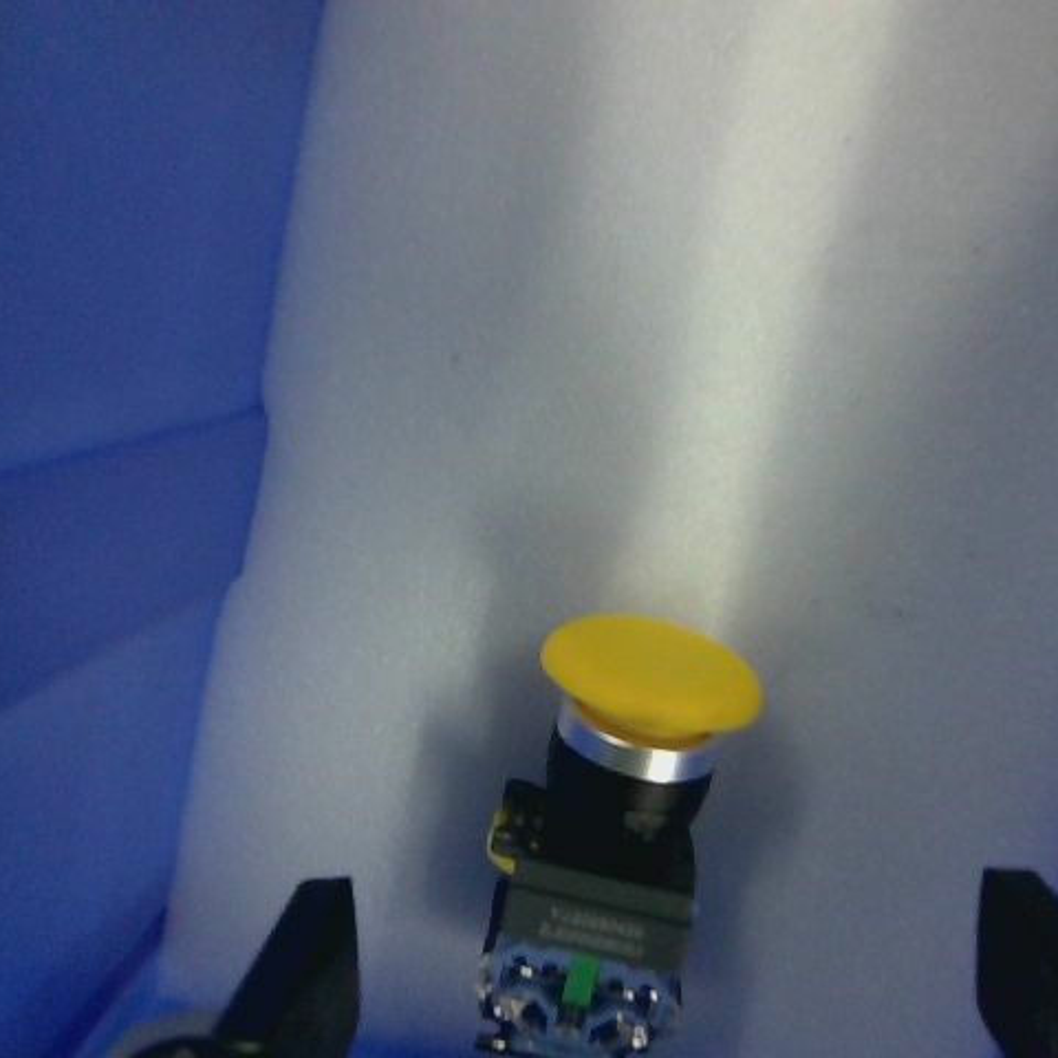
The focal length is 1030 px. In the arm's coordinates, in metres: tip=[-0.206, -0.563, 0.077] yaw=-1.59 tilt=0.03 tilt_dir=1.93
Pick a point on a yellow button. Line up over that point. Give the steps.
Yellow button: at (662, 684)
Going straight down, the gripper lands at: (656, 833)
Offset right in the picture ≈ 0.002 m
Offset up in the picture ≈ 0.026 m
Picture right, in the arm's axes = (cos(yaw), sin(yaw)) = (cos(-1.59), sin(-1.59)) = (-0.019, -1.000)
Picture up, in the arm's axes = (-sin(yaw), cos(yaw)) = (1.000, -0.019)
Move = offset right × picture right + offset up × picture up = 0.002 × (-0.019, -1.000) + 0.026 × (1.000, -0.019) = (0.026, -0.002) m
New position = tip + move = (-0.206, -0.563) + (0.026, -0.002) = (-0.180, -0.565) m
Length of the move = √(0.026² + (-0.002)²) = 0.026 m
Lined up before the move (within 0.02 m)? 0.026 ≥ 0.02, so no
